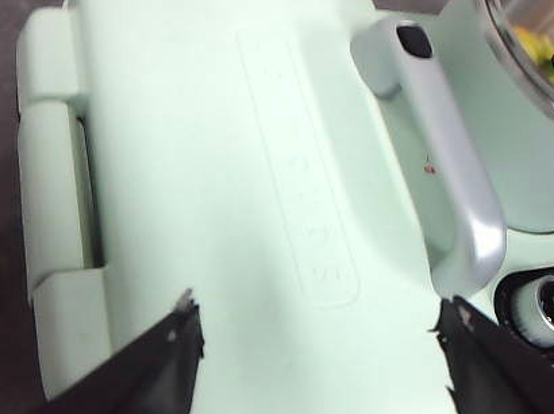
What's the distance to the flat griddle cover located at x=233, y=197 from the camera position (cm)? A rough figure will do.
Its depth is about 26 centimeters.
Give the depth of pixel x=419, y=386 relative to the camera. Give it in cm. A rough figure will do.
The camera is 25 centimeters from pixel x=419, y=386.
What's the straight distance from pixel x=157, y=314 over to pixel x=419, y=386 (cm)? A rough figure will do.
It comes to 11 centimeters.
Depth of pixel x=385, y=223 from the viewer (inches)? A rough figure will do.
Depth: 11 inches.
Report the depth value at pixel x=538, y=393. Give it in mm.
Close to 82 millimeters.
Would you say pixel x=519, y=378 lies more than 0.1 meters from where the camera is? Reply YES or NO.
NO.
